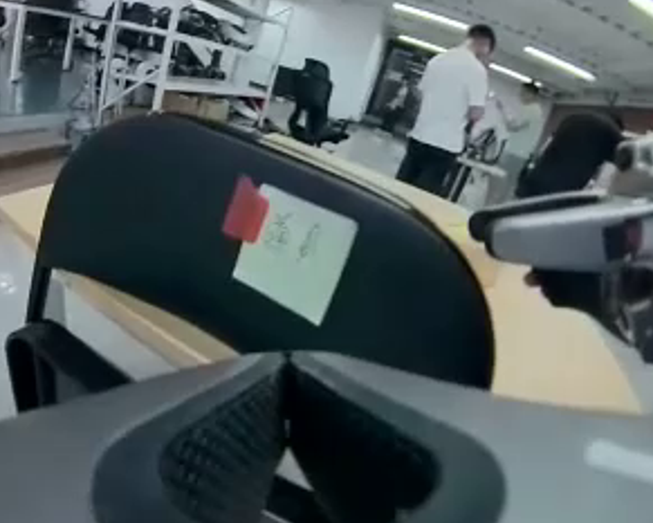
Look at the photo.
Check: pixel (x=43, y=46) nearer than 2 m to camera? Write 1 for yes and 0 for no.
0

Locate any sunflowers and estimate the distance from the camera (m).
Not in the image.

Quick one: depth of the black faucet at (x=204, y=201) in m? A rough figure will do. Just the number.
Not in this picture.

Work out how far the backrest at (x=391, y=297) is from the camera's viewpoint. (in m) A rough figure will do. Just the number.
0.2

